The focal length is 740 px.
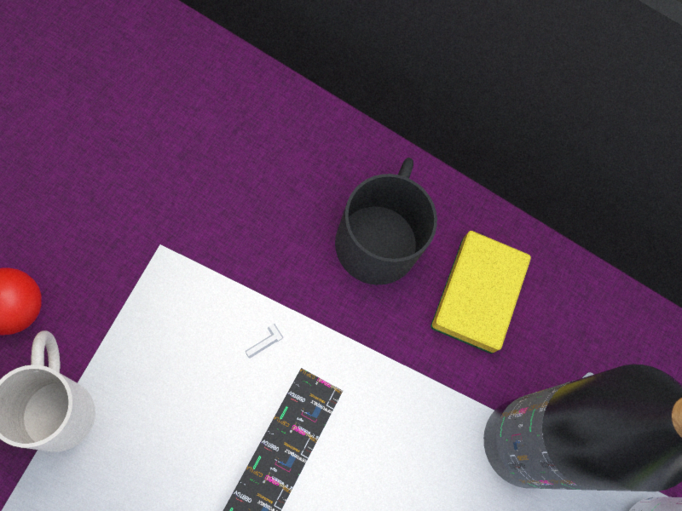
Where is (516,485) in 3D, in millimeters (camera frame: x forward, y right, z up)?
(720, 171, -224)

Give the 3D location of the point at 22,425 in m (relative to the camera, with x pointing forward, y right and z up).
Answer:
(0.680, -0.293, -0.156)

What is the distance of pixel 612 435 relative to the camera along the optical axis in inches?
19.58

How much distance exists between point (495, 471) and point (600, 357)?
0.169 metres

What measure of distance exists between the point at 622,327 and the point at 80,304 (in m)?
0.563

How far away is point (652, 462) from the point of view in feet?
1.588

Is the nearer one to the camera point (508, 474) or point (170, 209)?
point (508, 474)

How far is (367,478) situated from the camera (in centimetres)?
71.4

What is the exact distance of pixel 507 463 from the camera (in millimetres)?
683

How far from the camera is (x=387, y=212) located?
79.4 cm

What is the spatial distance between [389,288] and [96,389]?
30.7 centimetres

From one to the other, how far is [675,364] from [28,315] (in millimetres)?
656

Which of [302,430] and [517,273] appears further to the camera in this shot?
[517,273]

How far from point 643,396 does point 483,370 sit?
277mm

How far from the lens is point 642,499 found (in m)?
0.739

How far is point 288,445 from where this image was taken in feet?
2.222

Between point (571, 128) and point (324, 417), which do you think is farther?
point (571, 128)

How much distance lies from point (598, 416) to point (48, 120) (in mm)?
614

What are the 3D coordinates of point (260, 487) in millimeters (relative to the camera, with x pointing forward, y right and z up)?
(664, -72, -208)

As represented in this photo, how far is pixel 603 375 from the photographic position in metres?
0.530

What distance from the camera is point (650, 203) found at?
0.840 m
